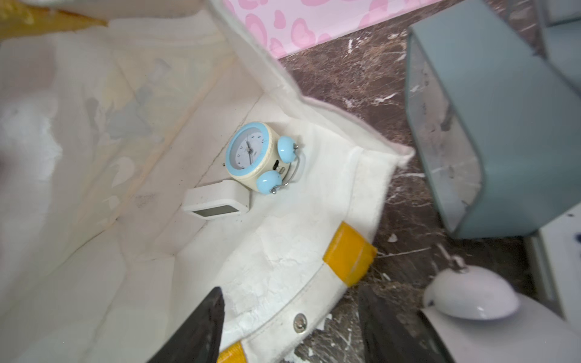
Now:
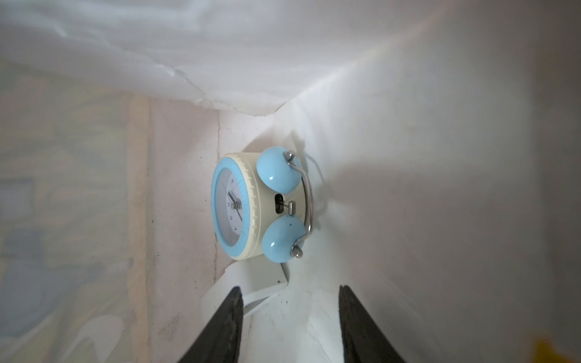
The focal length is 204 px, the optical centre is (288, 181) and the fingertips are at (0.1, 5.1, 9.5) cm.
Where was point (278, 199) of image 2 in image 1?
[277, 162]
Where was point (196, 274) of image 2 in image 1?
[185, 176]
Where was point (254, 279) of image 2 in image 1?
[237, 194]
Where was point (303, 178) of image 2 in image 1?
[295, 160]
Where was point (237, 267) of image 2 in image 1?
[230, 183]
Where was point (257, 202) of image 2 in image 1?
[268, 157]
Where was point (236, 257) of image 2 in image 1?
[236, 177]
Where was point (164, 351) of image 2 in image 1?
[131, 211]
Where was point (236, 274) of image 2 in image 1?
[228, 186]
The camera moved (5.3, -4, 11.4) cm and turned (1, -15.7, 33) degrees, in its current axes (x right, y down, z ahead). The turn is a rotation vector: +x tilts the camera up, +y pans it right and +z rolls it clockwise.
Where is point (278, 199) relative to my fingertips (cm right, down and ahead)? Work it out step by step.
In image 1: (277, 162)
Lens distortion: small
Without the rotation = (277, 162) rotated by (-1, 15.7, -33) degrees = (323, 158)
Disparity in x = 323 - 278 = 45 px
Pixels from centre = 323 - 288 = 35 px
Depth = (focal length * move right - pixels from centre * move ahead) / disparity = (204 * 5.3 - 35 * 11.4) / 45 = (1081.2 - 399) / 45 = 682.2 / 45 = 15.2 cm
Right of the camera = (x - centre x) * depth / focal length = (278 - 288) * 15.2 / 204 = -0.7 cm
Down from the camera = (y - centre y) * depth / focal length = (199 - 181) * 15.2 / 204 = 1.3 cm
From the fingertips = (right, down, depth) - fingertips = (-0.7, 1.3, 15.2) - (0.1, 5.1, 9.5) = (-0.8, -3.8, 5.7) cm
Is that point where the fingertips would close? no
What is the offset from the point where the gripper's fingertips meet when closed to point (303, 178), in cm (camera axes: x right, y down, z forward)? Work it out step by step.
In image 1: (295, 160)
Lens distortion: small
Without the rotation = (295, 160) rotated by (-1, 15.7, -33) degrees = (337, 146)
Disparity in x = 337 - 303 = 34 px
Pixels from centre = 337 - 288 = 49 px
Depth = (focal length * move right - pixels from centre * move ahead) / disparity = (204 * 5.3 - 49 * 11.4) / 34 = (1081.2 - 558.6) / 34 = 522.6 / 34 = 15.4 cm
Right of the camera = (x - centre x) * depth / focal length = (303 - 288) * 15.4 / 204 = 1.1 cm
Down from the camera = (y - centre y) * depth / focal length = (178 - 181) * 15.4 / 204 = -0.2 cm
From the fingertips = (right, down, depth) - fingertips = (1.1, -0.2, 15.4) - (0.1, 5.1, 9.5) = (1.0, -5.3, 5.9) cm
Is that point where the fingertips would close? no
